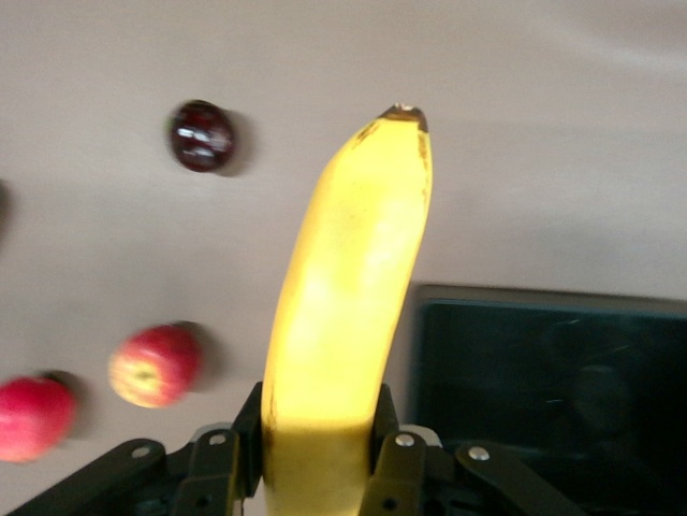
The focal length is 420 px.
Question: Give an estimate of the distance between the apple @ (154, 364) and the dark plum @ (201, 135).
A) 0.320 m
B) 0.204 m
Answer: B

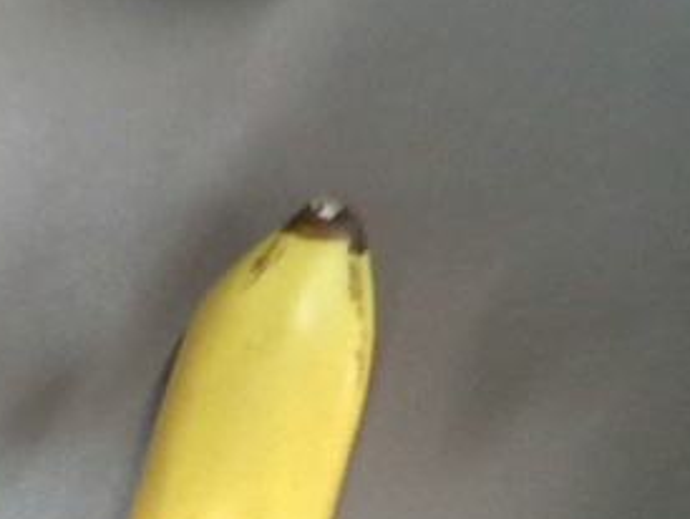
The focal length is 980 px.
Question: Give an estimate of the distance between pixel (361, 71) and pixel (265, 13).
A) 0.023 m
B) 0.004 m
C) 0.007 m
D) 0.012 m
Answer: A

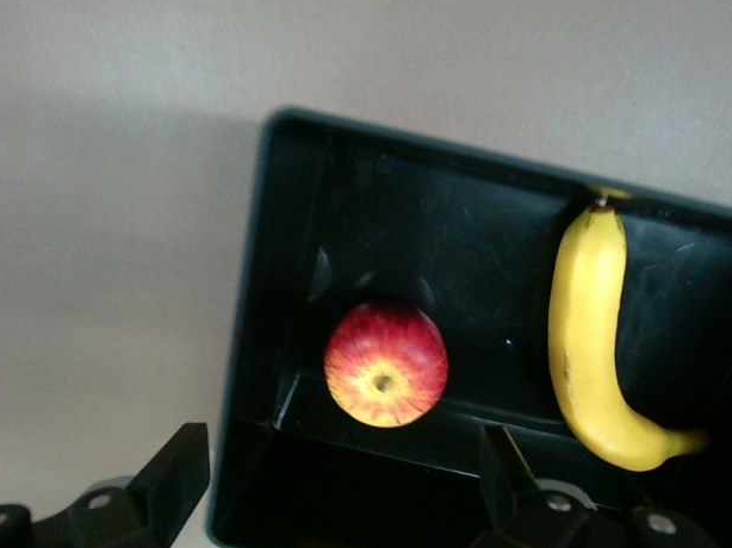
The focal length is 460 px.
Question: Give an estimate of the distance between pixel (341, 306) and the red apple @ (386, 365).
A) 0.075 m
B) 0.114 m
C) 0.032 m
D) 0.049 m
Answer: A

